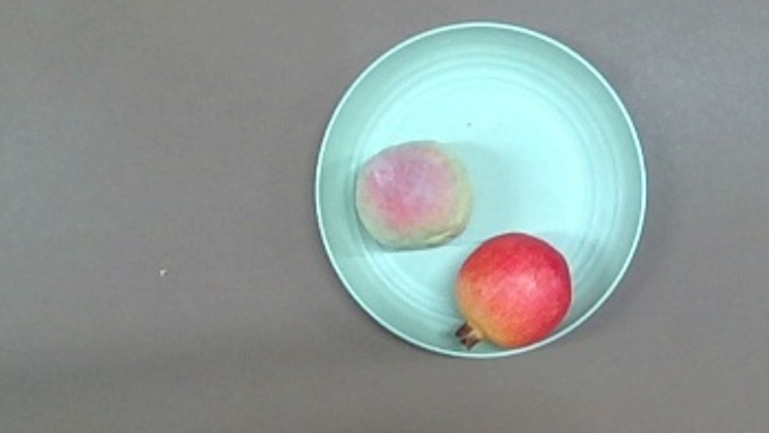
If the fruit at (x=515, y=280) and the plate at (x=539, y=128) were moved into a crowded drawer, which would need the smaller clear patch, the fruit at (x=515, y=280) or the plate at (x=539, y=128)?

the fruit

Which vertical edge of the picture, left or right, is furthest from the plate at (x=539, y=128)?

left

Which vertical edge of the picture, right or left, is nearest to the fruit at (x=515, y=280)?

right

